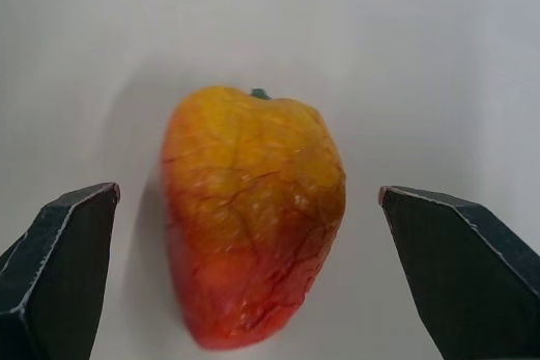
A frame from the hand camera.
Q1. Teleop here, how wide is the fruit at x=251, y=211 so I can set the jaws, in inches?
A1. 1.8

